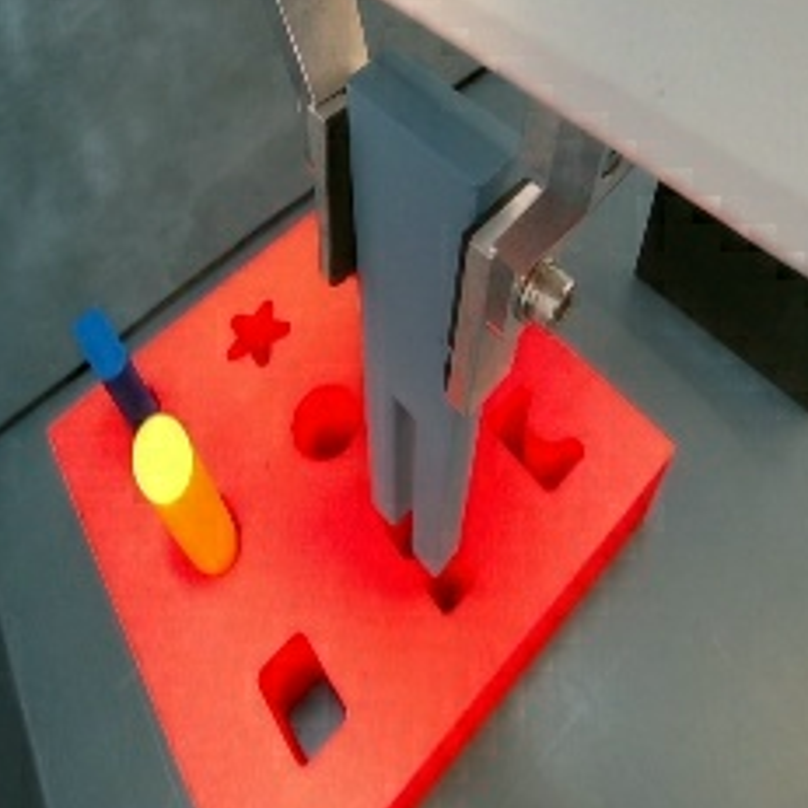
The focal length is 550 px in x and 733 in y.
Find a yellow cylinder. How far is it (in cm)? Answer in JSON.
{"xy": [169, 470], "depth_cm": 21.6}
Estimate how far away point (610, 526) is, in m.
0.236
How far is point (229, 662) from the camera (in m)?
0.230
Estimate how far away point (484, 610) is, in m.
0.227
